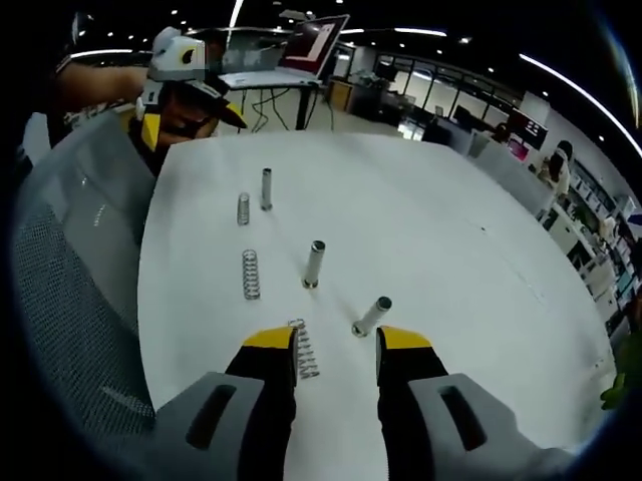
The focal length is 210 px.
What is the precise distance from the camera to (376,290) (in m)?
0.222

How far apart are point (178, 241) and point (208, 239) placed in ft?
0.136

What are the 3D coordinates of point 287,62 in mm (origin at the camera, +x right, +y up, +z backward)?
(-152, 647, -575)

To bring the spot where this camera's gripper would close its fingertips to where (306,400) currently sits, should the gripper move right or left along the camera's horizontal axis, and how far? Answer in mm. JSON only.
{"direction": "left", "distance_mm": 22}

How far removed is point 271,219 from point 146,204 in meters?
0.223

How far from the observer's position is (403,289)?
0.231 m

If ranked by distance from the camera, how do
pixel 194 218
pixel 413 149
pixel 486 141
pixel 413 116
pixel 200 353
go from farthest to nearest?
pixel 413 116, pixel 486 141, pixel 413 149, pixel 194 218, pixel 200 353

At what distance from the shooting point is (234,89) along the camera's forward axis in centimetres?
39.1

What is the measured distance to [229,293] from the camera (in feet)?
0.602

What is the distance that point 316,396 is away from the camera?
134mm

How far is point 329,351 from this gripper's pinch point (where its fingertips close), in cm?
5.4

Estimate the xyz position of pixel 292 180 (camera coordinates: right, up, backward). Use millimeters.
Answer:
(-61, 97, -347)

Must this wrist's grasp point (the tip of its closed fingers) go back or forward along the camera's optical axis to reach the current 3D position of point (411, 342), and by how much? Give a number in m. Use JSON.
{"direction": "back", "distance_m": 0.042}

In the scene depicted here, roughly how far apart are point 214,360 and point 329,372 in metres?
0.097

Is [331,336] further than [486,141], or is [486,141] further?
[486,141]

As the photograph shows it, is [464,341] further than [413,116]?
No

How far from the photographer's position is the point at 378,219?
0.315 m

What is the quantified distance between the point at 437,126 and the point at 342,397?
190.63 inches

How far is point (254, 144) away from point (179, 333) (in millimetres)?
422

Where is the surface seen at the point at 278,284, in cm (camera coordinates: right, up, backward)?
(-5.0, -4.6, -20.4)

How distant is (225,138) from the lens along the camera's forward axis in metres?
0.447

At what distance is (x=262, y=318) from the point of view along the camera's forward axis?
17.4 cm

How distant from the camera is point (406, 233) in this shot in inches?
12.02

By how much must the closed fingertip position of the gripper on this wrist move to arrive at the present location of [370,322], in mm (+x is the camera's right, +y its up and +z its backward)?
(30, -7, -37)

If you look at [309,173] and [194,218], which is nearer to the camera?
[194,218]

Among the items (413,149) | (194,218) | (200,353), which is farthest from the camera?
(413,149)

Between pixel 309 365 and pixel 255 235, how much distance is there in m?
0.157
